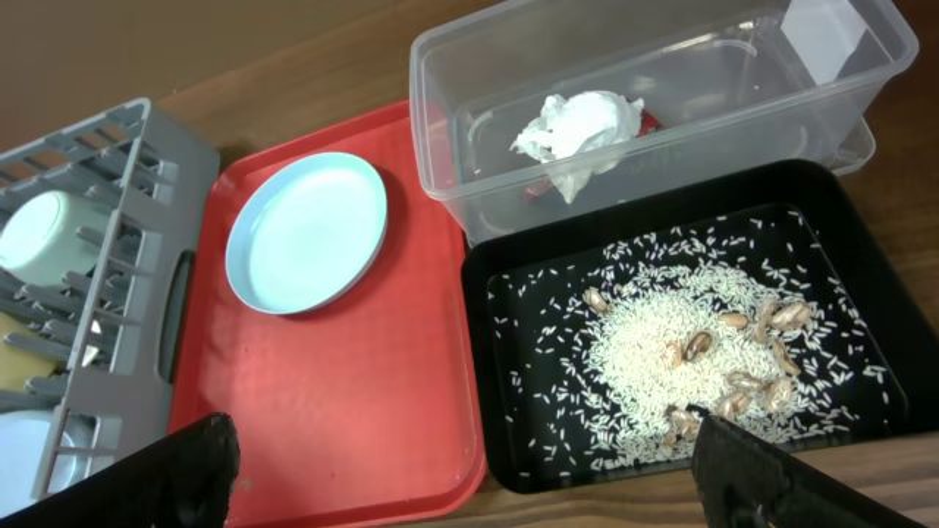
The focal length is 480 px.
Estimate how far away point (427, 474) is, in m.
0.354
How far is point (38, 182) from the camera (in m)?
0.612
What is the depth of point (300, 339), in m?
0.443
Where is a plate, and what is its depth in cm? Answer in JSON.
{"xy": [308, 232], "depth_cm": 49.6}
